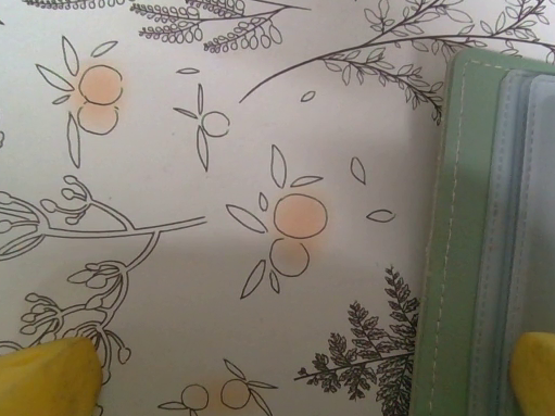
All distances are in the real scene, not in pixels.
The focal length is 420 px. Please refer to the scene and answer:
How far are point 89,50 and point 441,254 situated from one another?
9.7 centimetres

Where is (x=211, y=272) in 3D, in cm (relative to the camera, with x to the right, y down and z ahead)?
(-1.5, 1.5, 10.0)

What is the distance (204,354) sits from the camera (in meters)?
0.099

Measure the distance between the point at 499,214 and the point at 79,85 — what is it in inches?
4.03

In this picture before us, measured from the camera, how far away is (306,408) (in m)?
0.098

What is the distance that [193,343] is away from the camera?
9.9 cm

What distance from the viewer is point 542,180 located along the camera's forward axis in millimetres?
90

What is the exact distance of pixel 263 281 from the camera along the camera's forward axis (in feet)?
0.329

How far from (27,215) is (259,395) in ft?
0.224

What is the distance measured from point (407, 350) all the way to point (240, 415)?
4.2 cm

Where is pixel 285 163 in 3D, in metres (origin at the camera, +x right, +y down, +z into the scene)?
(0.002, -0.011, 0.103)

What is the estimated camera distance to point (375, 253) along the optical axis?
0.101m

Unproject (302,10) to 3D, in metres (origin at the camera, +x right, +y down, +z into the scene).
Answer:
(0.006, -0.050, 0.107)

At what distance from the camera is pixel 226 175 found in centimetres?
10.2

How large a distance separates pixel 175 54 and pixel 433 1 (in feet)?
0.223

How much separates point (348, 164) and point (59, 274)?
2.86 inches

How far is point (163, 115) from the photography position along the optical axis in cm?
10.4

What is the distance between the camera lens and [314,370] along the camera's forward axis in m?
0.098
